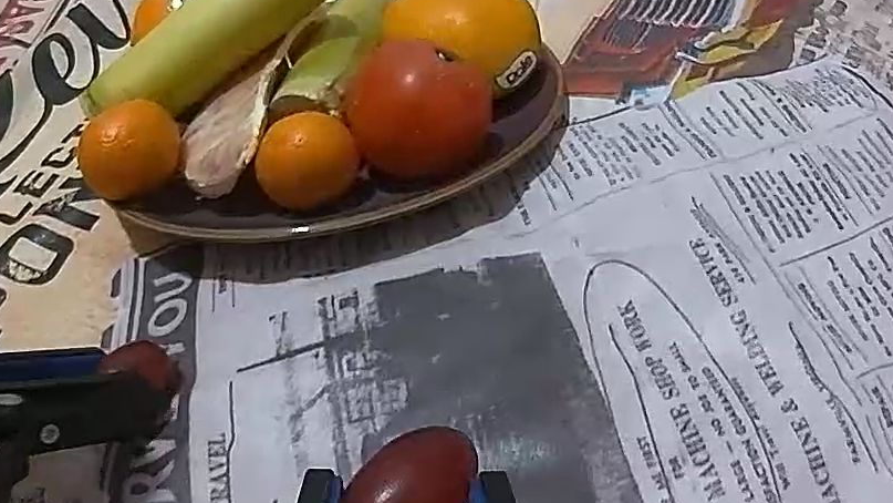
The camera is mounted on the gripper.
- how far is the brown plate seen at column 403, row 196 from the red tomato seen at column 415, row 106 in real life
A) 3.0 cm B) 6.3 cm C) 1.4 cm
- A
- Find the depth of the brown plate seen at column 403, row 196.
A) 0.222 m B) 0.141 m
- A
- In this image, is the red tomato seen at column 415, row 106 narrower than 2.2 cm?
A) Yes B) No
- B
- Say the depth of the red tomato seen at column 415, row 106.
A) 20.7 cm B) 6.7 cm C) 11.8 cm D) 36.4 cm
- A
